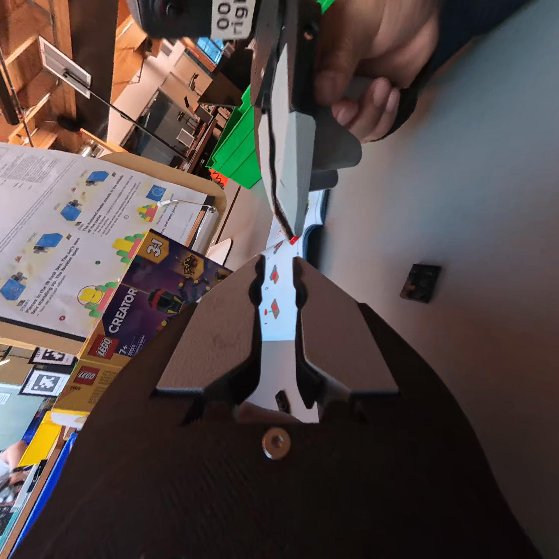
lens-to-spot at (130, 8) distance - 146 mm.
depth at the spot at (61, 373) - 2078 mm.
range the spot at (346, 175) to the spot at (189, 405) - 275 mm.
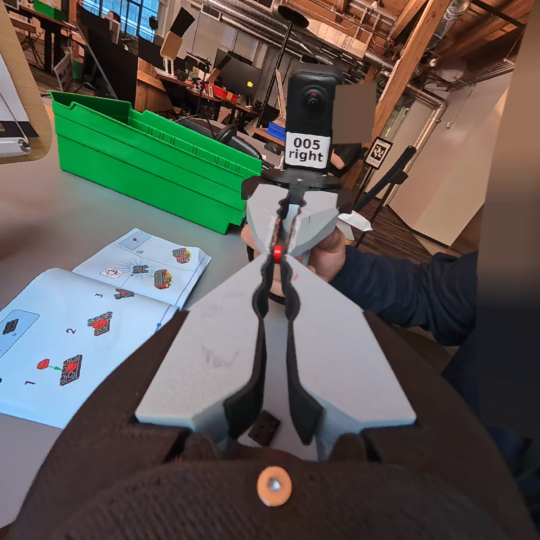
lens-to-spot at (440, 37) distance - 3873 mm.
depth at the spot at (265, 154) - 1309 mm.
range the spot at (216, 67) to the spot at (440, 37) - 2977 mm.
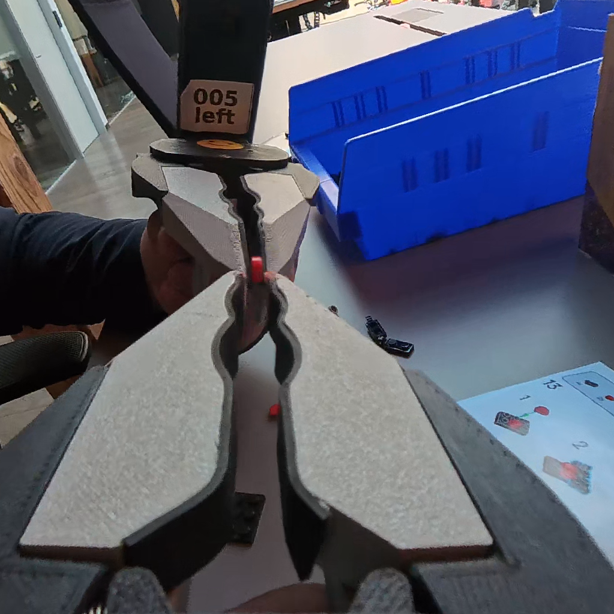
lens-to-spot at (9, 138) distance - 975 mm.
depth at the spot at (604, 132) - 297 mm.
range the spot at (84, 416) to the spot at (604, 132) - 320 mm.
